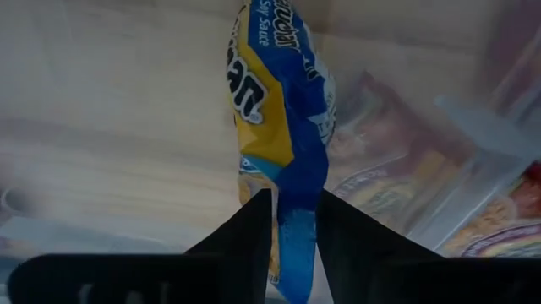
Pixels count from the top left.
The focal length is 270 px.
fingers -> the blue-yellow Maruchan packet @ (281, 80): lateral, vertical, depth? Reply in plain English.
Relative to the gripper's fingertips, the blue-yellow Maruchan packet is positioned 0.7 cm left, 4.7 cm up and 0.5 cm forward.

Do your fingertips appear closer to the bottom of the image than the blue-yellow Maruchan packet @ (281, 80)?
Yes.

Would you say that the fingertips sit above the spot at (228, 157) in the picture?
No.

